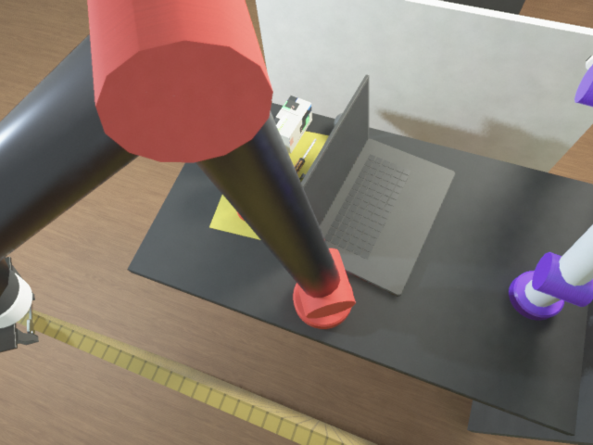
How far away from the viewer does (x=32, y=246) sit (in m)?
1.79

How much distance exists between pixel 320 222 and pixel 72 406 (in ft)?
3.94

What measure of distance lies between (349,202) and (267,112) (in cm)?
78.7

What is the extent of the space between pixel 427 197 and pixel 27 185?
897 mm

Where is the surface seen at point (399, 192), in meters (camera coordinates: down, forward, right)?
(-0.074, 1.037, 0.252)

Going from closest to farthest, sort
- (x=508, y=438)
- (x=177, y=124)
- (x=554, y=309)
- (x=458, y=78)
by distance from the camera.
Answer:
(x=177, y=124) < (x=554, y=309) < (x=458, y=78) < (x=508, y=438)

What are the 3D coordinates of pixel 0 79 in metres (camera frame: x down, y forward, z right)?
(-0.755, 2.202, -1.559)

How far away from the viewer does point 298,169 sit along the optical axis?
3.540 feet

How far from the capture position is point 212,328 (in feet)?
5.25

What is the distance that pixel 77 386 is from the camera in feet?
5.05

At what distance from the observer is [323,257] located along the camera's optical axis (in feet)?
2.03

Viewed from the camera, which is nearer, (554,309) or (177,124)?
(177,124)

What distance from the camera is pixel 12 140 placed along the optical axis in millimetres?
274

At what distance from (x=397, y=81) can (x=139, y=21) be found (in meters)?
1.26

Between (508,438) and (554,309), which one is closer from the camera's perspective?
(554,309)

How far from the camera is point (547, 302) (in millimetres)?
855

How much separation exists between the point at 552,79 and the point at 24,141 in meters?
1.28

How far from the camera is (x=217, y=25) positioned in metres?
0.21

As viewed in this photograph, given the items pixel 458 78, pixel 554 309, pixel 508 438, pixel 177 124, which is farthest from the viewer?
pixel 508 438

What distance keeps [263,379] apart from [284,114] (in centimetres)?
94.7

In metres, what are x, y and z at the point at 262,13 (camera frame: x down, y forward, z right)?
(-0.643, 1.300, -0.104)

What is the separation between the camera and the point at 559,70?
1125mm
